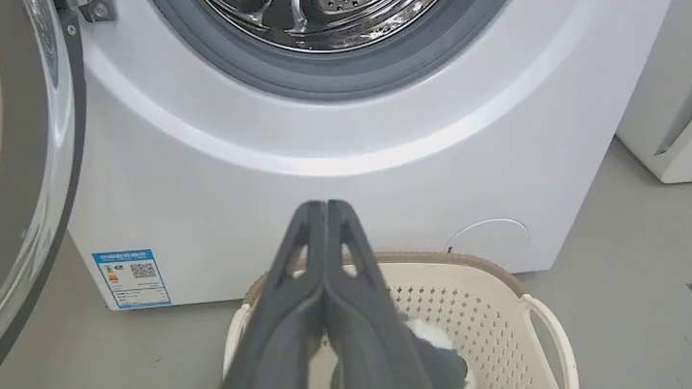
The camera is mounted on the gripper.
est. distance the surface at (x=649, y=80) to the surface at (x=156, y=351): 0.91 meters.
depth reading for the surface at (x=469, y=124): 0.49 meters.
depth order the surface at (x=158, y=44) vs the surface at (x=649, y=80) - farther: The surface at (x=649, y=80).
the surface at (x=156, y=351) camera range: 0.60 meters.
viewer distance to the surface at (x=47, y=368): 0.59 meters.
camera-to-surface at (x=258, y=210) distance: 0.52 meters.
